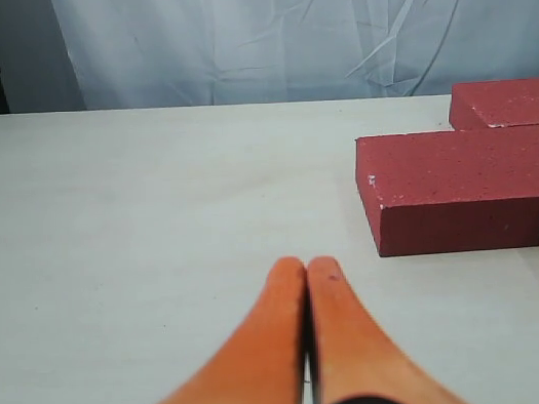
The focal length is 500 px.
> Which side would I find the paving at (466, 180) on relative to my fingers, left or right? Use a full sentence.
Measured against the claw, the paving at (466, 180) lies right.
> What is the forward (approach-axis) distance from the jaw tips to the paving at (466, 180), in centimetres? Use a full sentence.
Counting only the direction the gripper points, the paving at (466, 180) is ahead of the jaw tips by 27.8 cm.
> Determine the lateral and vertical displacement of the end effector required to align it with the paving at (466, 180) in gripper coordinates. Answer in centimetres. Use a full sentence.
To line the gripper up with the paving at (466, 180) in its own frame, it should move 13.3 cm to the right and 8.6 cm down.
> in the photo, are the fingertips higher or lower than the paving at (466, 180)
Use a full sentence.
The fingertips are lower in the photo.
